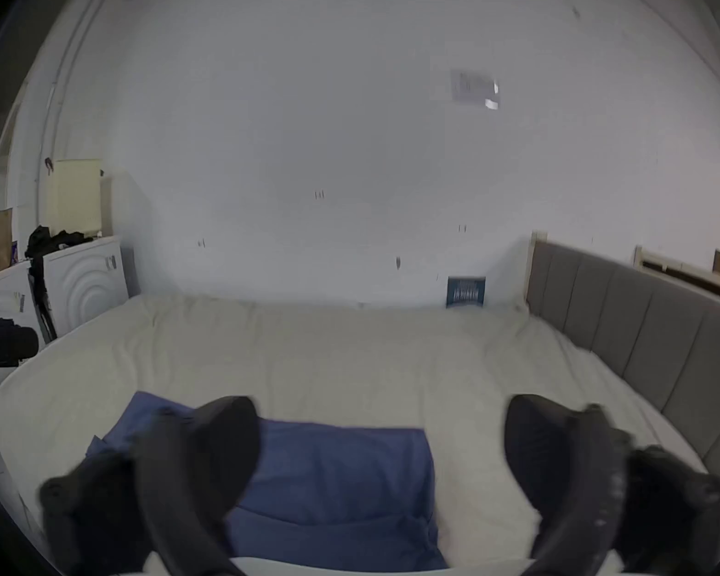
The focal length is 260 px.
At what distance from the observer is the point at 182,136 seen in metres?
1.018

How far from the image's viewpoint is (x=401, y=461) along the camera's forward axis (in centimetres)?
36.2

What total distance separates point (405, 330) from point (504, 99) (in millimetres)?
1079

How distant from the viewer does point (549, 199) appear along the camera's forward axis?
92.9 cm

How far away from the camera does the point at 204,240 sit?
1.169 m

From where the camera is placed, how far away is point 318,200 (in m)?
1.057

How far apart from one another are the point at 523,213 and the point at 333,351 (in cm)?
97.1

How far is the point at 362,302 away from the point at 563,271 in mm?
825

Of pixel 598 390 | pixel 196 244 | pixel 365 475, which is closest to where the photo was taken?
pixel 365 475

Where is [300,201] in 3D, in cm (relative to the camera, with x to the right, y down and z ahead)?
(-26.2, -36.8, 106.6)

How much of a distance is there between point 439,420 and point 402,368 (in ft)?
0.659

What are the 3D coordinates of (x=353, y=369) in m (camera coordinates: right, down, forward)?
(-0.019, 0.209, 0.646)

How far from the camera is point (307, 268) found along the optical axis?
3.760ft

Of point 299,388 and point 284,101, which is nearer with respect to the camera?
point 299,388

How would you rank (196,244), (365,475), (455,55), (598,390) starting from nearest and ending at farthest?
(365,475)
(598,390)
(455,55)
(196,244)

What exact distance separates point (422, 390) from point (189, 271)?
1.300m

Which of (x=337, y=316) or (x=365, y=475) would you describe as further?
(x=337, y=316)

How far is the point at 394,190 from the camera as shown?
3.326 ft

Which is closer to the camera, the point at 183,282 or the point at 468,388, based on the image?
the point at 468,388

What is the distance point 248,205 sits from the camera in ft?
3.586

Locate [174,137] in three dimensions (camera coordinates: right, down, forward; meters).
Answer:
(-1.019, -0.782, 1.022)

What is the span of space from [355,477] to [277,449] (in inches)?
5.57

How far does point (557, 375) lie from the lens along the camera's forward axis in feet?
1.673
